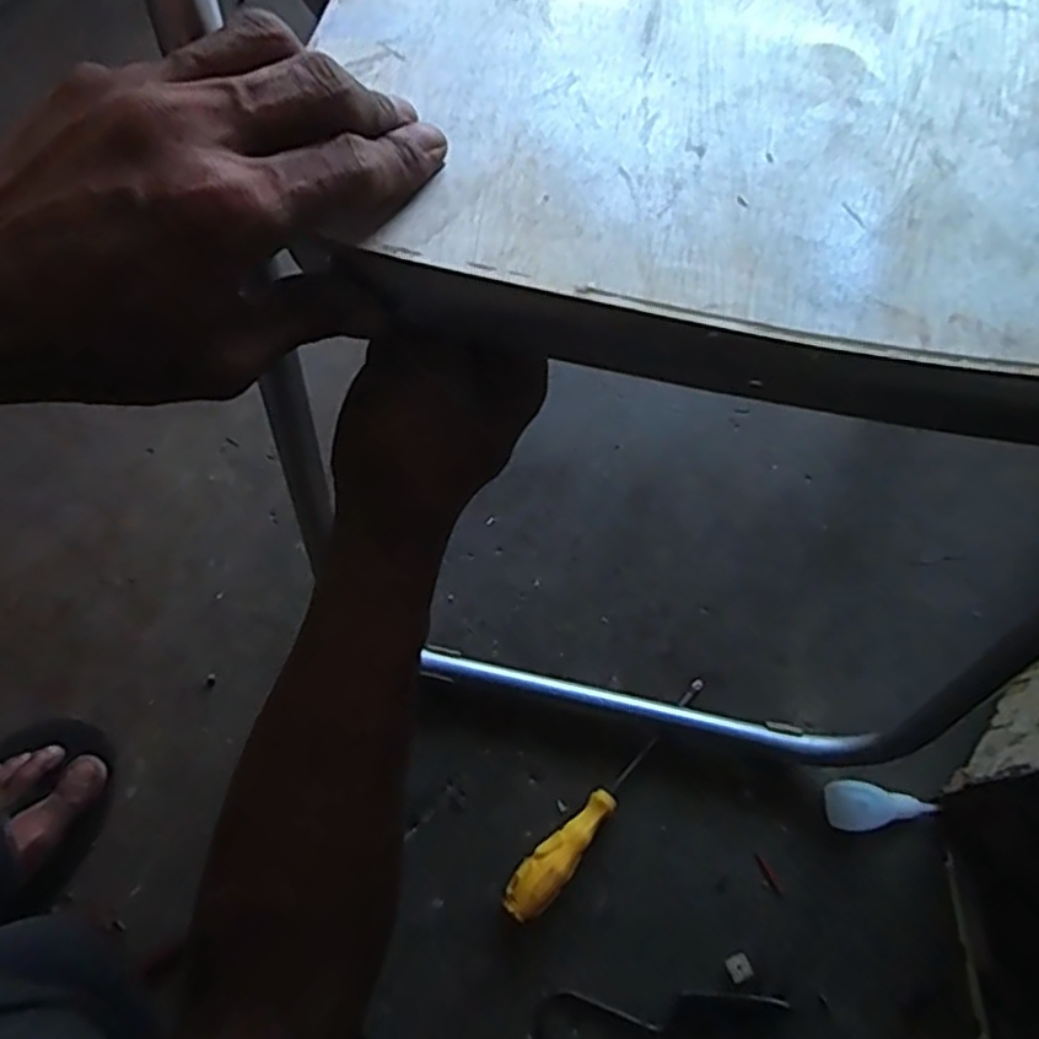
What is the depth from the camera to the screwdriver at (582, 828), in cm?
58.8
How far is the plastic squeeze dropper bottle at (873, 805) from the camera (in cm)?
58.5
